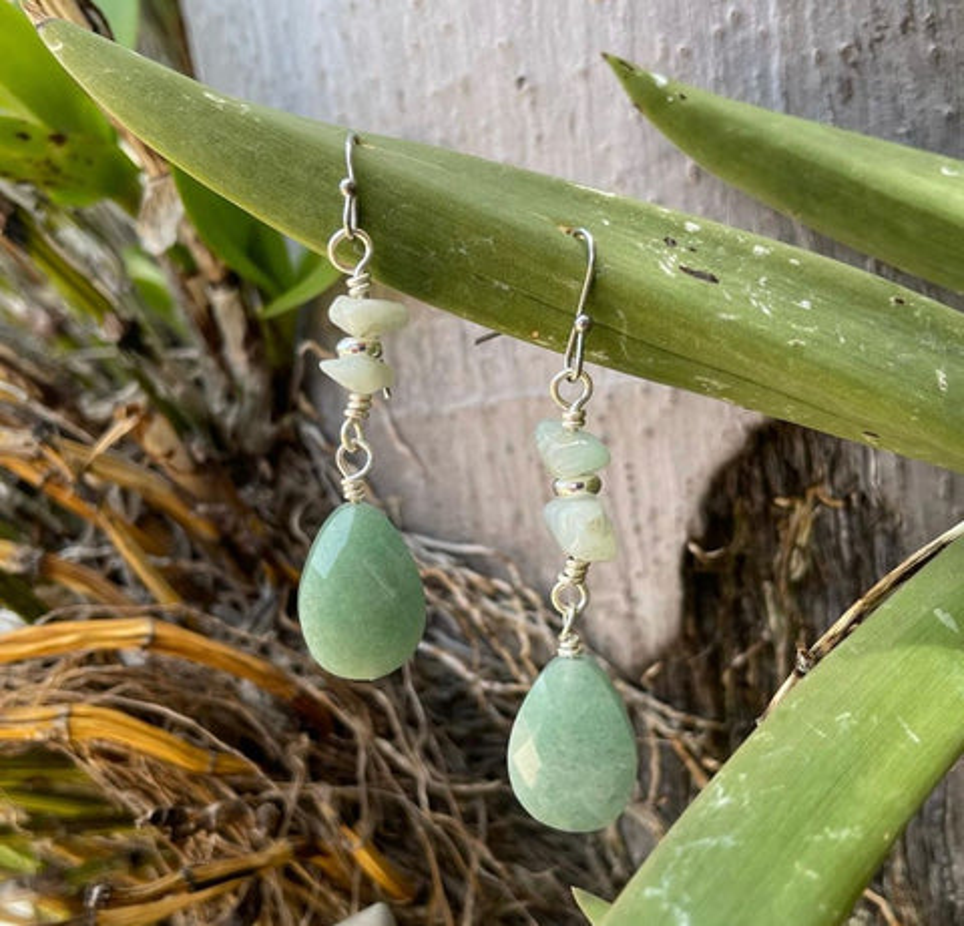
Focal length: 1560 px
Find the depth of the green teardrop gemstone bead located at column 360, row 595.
around 16.4cm

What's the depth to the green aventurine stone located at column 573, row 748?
around 15.8cm

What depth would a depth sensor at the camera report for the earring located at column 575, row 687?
around 16.0cm

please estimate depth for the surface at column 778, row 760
around 14.6cm

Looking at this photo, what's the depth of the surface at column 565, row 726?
around 15.9cm

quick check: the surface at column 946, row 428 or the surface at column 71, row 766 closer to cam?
the surface at column 946, row 428

